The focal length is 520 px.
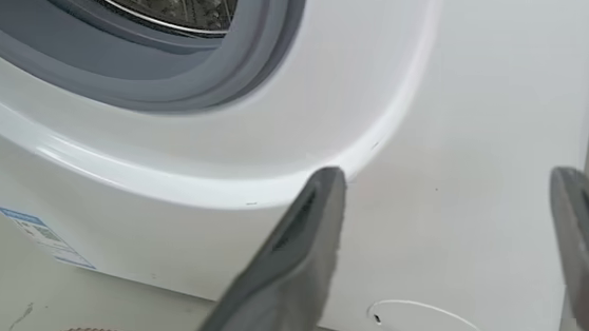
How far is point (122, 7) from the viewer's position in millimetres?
483

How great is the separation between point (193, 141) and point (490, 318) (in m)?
0.268

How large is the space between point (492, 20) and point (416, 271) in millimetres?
232

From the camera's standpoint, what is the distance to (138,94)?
398 mm

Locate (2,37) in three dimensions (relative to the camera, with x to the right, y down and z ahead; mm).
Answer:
(-202, -92, 426)

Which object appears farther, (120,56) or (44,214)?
(44,214)

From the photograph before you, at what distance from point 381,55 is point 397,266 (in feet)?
0.610

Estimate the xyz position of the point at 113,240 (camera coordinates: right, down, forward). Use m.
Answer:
(-0.180, 0.077, 0.600)

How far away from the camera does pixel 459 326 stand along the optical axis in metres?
0.426

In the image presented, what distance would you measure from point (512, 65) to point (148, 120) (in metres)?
0.290

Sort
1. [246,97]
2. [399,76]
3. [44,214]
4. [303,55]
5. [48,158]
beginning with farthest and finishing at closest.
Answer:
[44,214] → [48,158] → [246,97] → [303,55] → [399,76]

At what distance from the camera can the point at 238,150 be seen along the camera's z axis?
400mm

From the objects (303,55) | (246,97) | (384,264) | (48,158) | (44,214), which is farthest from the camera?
(44,214)

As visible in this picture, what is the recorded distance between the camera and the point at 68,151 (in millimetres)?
496

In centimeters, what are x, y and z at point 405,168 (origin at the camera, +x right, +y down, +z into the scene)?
(6.3, 0.1, 29.7)

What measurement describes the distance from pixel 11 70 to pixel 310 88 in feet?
0.864

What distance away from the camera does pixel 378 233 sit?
36.5cm

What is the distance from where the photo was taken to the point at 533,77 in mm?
212

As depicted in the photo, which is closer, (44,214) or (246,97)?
(246,97)

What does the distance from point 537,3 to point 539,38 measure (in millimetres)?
16

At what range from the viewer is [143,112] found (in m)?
0.419

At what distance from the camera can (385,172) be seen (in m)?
0.308

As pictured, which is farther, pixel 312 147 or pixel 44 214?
pixel 44 214
